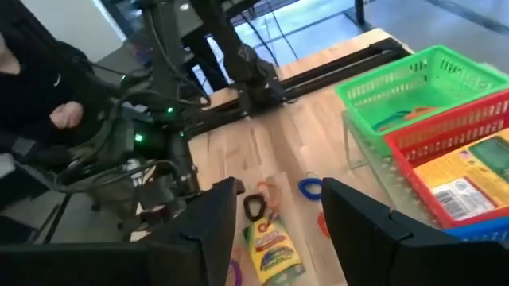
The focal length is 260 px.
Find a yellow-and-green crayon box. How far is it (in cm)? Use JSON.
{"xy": [273, 253], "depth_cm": 41.5}
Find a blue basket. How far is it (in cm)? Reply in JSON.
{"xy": [488, 230], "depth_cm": 19.0}
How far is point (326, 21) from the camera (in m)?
2.536
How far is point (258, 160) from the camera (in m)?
0.577
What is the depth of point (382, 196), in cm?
42.6
